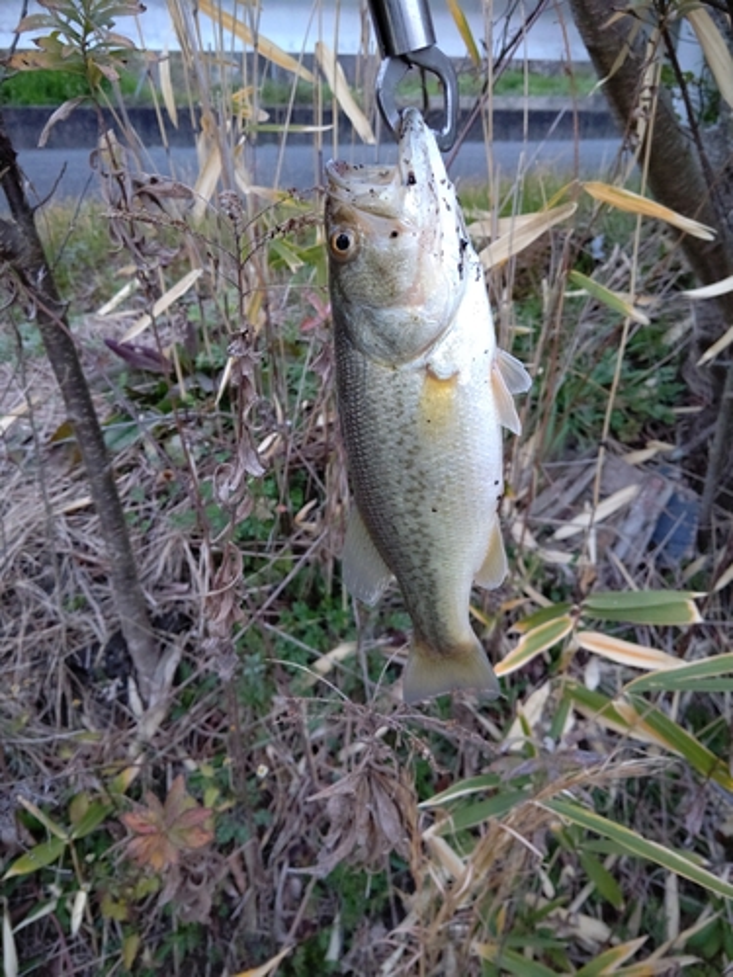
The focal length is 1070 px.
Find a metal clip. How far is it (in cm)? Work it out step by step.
Location: (397, 75)
Edge pixels: (388, 57), (456, 129)
Size in pixels = sqrt((456 - 388)^2 + (129 - 57)^2) = 99 px
Physical size ≈ 4.2 cm
Depth = focal length * physical size / size in pixels = 1070 * 4.2 / 99 = 45.4 cm
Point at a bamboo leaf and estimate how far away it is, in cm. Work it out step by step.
Location: (646, 208)
Edge pixels: (583, 184), (714, 235)
Size in pixels = sqrt((714 - 583)^2 + (235 - 184)^2) = 141 px
Physical size ≈ 9.0 cm
Depth = focal length * physical size / size in pixels = 1070 * 9.0 / 141 = 68.3 cm
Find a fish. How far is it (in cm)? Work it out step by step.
Location: (419, 407)
Edge pixels: (401, 120), (448, 688)
Size in pixels = sqrt((448 - 401)^2 + (688 - 120)^2) = 570 px
Physical size ≈ 27.3 cm
Depth = focal length * physical size / size in pixels = 1070 * 27.3 / 570 = 51.2 cm
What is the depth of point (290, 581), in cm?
96.0
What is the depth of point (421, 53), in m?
0.439
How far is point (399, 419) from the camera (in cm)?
50.6
